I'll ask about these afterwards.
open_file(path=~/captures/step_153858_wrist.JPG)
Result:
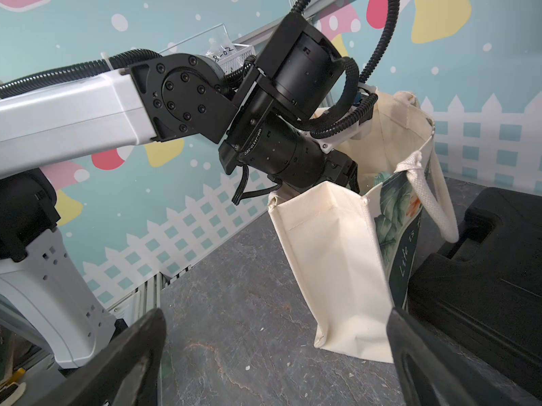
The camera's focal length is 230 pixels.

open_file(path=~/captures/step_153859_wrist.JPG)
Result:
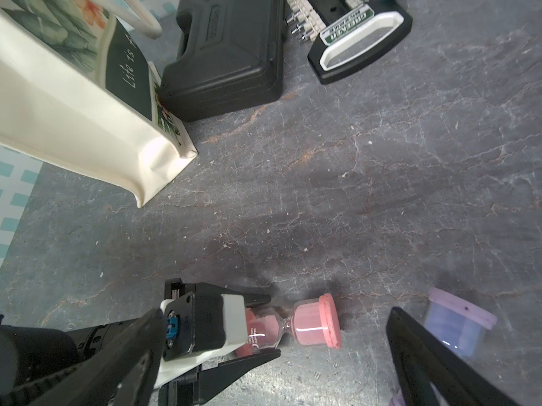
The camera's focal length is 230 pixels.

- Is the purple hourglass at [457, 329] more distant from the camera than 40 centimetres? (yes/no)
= No.
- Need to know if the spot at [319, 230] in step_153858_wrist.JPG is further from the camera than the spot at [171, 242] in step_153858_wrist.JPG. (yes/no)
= No.
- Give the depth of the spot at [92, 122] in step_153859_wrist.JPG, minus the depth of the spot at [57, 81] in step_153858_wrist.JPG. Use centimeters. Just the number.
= 10.2
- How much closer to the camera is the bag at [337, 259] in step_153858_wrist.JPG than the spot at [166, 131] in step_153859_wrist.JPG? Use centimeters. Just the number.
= 7.7
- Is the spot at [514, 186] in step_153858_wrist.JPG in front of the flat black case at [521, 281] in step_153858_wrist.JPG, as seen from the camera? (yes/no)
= No.
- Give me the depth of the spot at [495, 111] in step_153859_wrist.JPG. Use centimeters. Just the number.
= 22.5
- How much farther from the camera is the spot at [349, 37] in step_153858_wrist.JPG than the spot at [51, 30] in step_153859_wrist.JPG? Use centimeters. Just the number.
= 36.3
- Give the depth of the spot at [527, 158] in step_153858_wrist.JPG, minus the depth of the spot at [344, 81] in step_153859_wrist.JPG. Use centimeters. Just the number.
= 9.7
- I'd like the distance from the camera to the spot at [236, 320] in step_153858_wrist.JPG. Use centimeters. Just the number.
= 46.6
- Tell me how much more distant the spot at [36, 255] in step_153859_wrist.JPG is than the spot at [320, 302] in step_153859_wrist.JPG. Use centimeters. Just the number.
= 26.4
